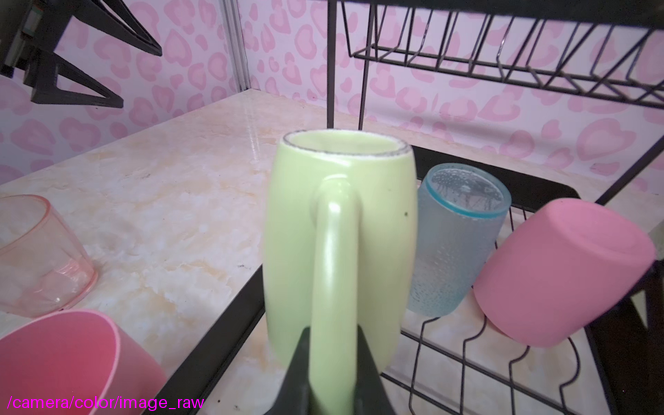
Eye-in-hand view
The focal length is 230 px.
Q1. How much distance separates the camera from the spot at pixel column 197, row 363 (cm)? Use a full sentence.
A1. From the viewpoint of this photo, the spot at pixel column 197, row 363 is 15.5 cm away.

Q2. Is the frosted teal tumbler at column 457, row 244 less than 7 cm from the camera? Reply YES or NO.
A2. NO

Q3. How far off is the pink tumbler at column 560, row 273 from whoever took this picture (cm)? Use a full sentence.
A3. The pink tumbler at column 560, row 273 appears at a camera distance of 16.1 cm.

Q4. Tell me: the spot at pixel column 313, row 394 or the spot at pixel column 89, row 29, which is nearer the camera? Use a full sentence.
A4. Between the spot at pixel column 313, row 394 and the spot at pixel column 89, row 29, the one that comes first in depth is the spot at pixel column 313, row 394.

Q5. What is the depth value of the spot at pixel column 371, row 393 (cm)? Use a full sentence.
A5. The camera sees the spot at pixel column 371, row 393 at a depth of 6.1 cm.

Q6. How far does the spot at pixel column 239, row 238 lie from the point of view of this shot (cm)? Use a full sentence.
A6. The spot at pixel column 239, row 238 lies at roughly 31.1 cm from the camera.

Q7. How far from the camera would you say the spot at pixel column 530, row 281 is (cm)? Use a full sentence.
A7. The spot at pixel column 530, row 281 sits 17.8 cm from the camera.

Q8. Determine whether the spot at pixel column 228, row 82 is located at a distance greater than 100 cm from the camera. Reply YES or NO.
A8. NO

